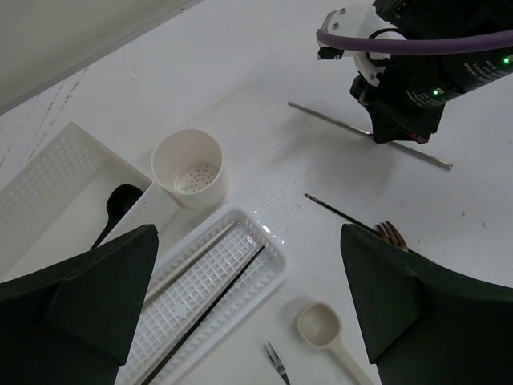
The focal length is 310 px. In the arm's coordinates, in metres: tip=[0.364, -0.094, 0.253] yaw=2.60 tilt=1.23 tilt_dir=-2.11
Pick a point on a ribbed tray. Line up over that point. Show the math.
Ribbed tray: pixel (240, 293)
Where the gripper would land: (258, 276)
Error right in the image ≈ -0.021 m
Error up in the image ≈ -0.020 m
Image right, in the arm's axes = (cos(yaw), sin(yaw)) = (cos(2.60), sin(2.60)) = (-0.857, 0.516)
Image up, in the arm's axes = (-sin(yaw), cos(yaw)) = (-0.516, -0.857)
Move = error right * image right + error up * image up = -0.021 * (-0.857, 0.516) + (-0.020) * (-0.516, -0.857) = (0.028, 0.006) m
New position = tip + move = (0.364, -0.094) + (0.028, 0.006) = (0.392, -0.088) m
Distance to move = sqrt(0.028^2 + 0.006^2) = 0.029 m
Already lined up (within 0.02 m)? 0.029 >= 0.02, so no
